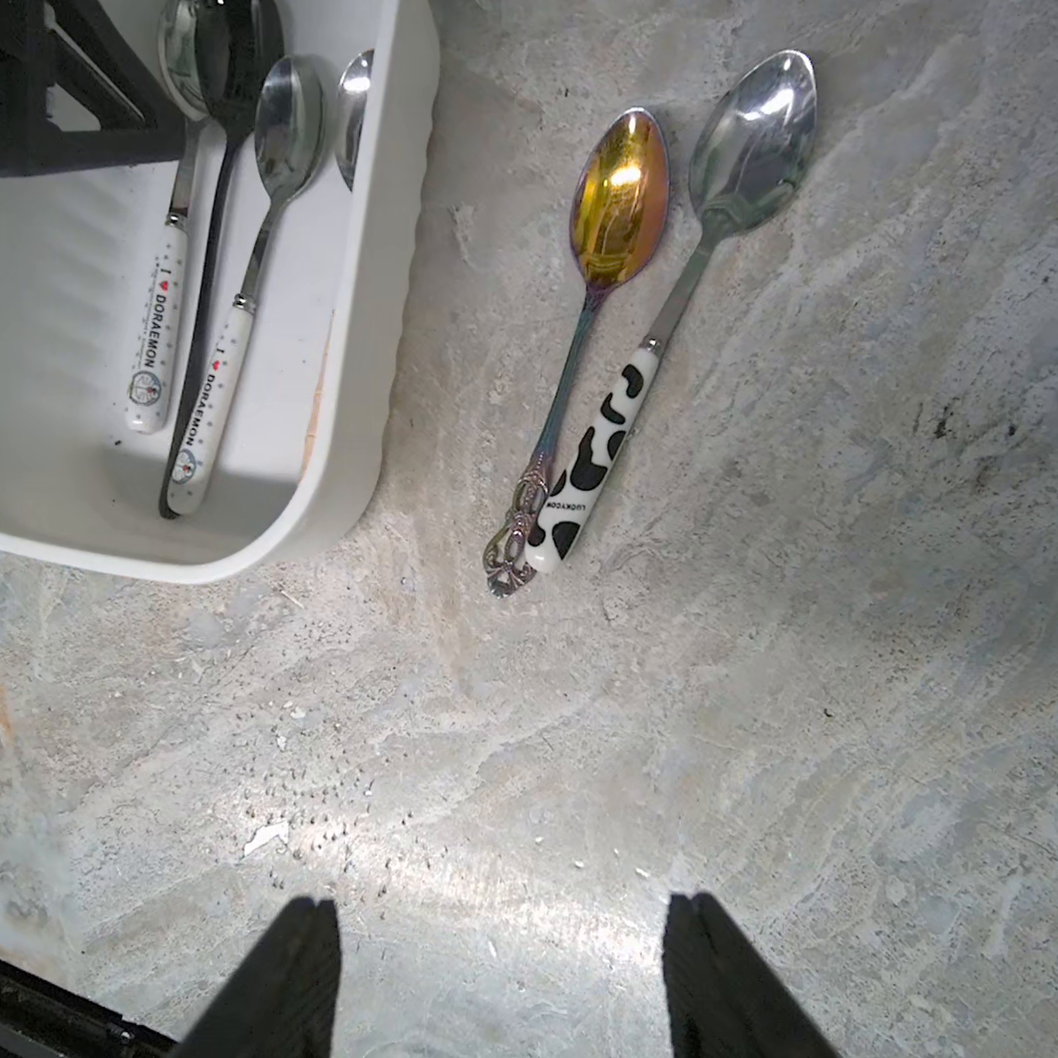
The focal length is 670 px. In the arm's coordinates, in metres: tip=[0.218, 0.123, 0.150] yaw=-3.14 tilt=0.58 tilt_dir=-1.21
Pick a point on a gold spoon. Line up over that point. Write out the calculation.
Gold spoon: pixel (620, 204)
Spot straight below the gripper: (575, 736)
Offset right in the image ≈ 0.017 m
Offset up in the image ≈ 0.171 m
Image right, in the arm's axes = (cos(yaw), sin(yaw)) = (cos(-3.14), sin(-3.14)) = (-1.000, -0.002)
Image up, in the arm's axes = (-sin(yaw), cos(yaw)) = (0.002, -1.000)
Move = offset right * image right + offset up * image up = 0.017 * (-1.000, -0.002) + 0.171 * (0.002, -1.000) = (-0.017, -0.171) m
Target = tip + move = (0.218, 0.123) + (-0.017, -0.171) = (0.201, -0.048) m
Distance to move = sqrt((-0.017)^2 + (-0.171)^2) = 0.172 m
Lined up before moving (within 0.02 m)? 0.172 >= 0.02, so no
